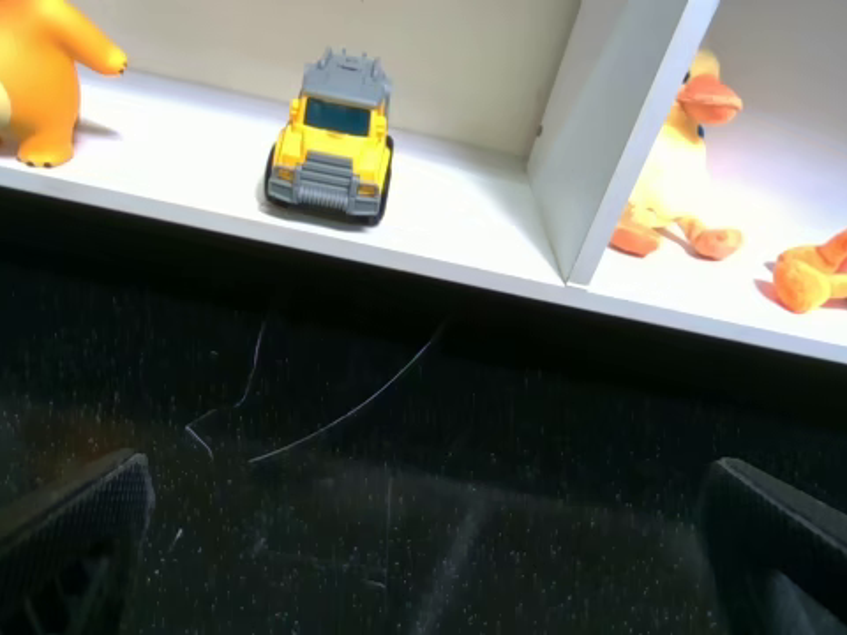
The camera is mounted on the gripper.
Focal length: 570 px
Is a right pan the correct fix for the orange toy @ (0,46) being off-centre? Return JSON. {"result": "no"}
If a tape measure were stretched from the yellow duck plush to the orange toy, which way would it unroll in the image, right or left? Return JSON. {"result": "left"}
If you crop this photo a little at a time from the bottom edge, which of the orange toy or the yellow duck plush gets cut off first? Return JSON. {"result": "the yellow duck plush"}
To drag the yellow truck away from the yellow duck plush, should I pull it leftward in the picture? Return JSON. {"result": "yes"}
